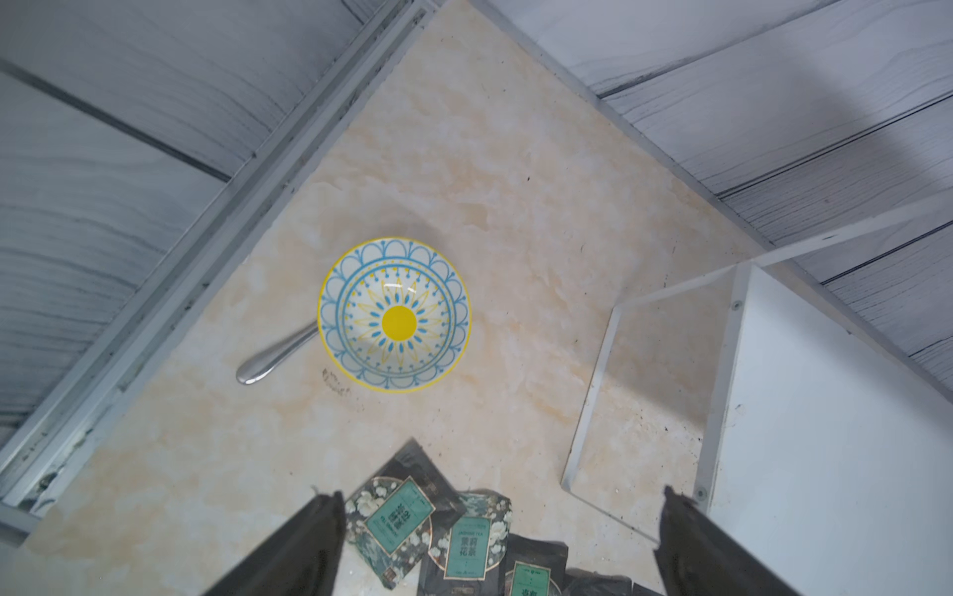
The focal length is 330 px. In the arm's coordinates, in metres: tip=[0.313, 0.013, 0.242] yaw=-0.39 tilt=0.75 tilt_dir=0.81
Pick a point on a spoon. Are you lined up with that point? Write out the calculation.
Spoon: at (274, 355)
Going straight down, the gripper lands at: (409, 428)
Gap right in the picture ≈ -0.116 m
Gap up in the picture ≈ 0.059 m
Picture right, in the arm's axes = (cos(yaw), sin(yaw)) = (cos(-0.39), sin(-0.39)) = (0.925, -0.380)
Picture up, in the arm's axes = (-sin(yaw), cos(yaw)) = (0.380, 0.925)
Move = gap right · picture right + gap up · picture up = -0.116 · (0.925, -0.380) + 0.059 · (0.380, 0.925) = (-0.085, 0.099) m
Target = tip + move = (0.313, 0.013) + (-0.085, 0.099) = (0.228, 0.112) m
Distance to move = √((-0.085)² + 0.099²) = 0.130 m
Lined up (within 0.02 m)? 0.130 ≥ 0.02, so no
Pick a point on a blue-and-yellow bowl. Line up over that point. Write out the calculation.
Blue-and-yellow bowl: at (394, 315)
Going straight down, the gripper lands at: (409, 428)
Gap right in the picture ≈ -0.020 m
Gap up in the picture ≈ 0.096 m
Picture right, in the arm's axes = (cos(yaw), sin(yaw)) = (cos(-0.39), sin(-0.39)) = (0.925, -0.380)
Picture up, in the arm's axes = (-sin(yaw), cos(yaw)) = (0.380, 0.925)
Move = gap right · picture right + gap up · picture up = -0.020 · (0.925, -0.380) + 0.096 · (0.380, 0.925) = (0.018, 0.096) m
Target = tip + move = (0.313, 0.013) + (0.018, 0.096) = (0.331, 0.109) m
Distance to move = √(0.018² + 0.096²) = 0.098 m
Already lined up (within 0.02 m)? 0.098 ≥ 0.02, so no
